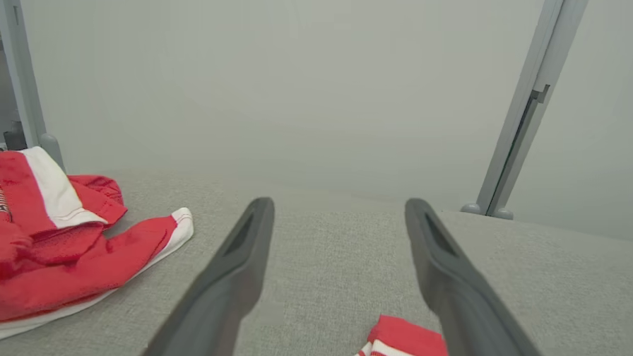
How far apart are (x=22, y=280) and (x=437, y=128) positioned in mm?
628

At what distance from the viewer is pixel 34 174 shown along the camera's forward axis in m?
0.315

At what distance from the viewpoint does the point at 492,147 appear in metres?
0.657

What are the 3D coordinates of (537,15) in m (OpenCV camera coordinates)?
(0.374, -0.275, 0.549)

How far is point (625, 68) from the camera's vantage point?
550 mm

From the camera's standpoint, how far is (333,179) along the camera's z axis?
2.474 feet

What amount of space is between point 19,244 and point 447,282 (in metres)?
0.279

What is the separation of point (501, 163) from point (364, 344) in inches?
22.80

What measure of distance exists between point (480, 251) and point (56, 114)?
3.044 feet

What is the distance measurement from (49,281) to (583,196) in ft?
2.772

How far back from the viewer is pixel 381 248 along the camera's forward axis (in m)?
0.329

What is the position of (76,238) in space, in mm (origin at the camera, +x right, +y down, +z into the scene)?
(-188, 48, 286)

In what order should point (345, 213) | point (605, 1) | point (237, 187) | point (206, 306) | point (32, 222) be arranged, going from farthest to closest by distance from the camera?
point (605, 1) > point (237, 187) > point (345, 213) > point (32, 222) > point (206, 306)

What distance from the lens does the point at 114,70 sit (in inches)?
29.46

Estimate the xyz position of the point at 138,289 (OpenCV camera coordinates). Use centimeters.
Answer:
(-13.1, 8.4, 26.6)

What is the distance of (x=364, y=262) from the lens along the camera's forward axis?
306 mm

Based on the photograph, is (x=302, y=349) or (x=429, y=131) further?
(x=429, y=131)

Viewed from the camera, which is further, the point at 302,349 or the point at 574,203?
the point at 574,203

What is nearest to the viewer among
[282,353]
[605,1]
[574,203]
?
[282,353]

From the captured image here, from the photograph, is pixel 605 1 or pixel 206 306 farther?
pixel 605 1

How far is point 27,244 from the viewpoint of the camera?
247 mm

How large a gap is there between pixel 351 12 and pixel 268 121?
10.46 inches

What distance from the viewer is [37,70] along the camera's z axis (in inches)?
31.01
